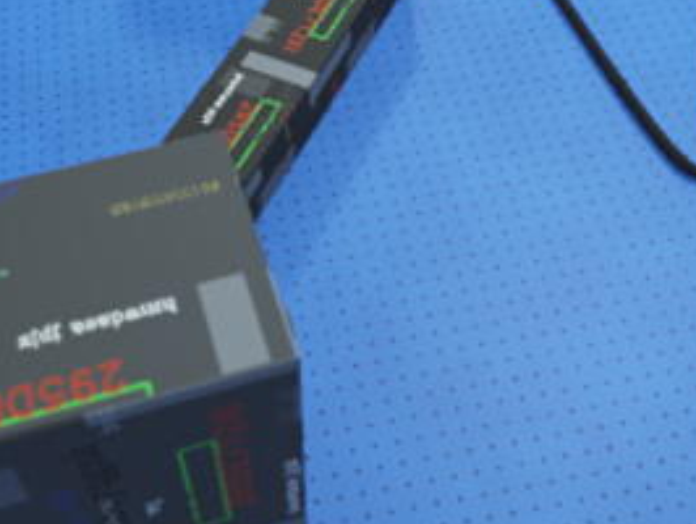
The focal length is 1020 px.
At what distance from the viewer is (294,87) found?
472mm

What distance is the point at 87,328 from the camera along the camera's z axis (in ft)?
0.679

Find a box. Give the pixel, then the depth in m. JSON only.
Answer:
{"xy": [302, 51], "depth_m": 0.486}

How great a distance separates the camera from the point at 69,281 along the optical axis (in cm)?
21.3

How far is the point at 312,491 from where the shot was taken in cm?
40.0
